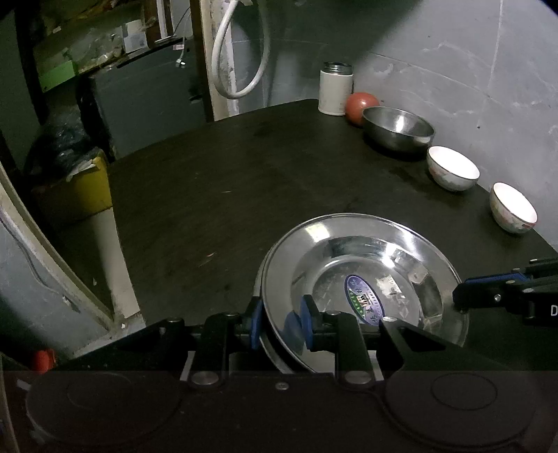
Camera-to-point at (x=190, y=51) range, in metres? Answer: around 0.741 metres
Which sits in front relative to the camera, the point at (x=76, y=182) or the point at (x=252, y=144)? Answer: the point at (x=252, y=144)
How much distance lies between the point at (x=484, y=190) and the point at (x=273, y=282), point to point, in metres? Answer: around 0.386 metres
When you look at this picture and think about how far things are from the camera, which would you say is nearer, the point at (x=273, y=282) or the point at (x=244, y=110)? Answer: the point at (x=273, y=282)
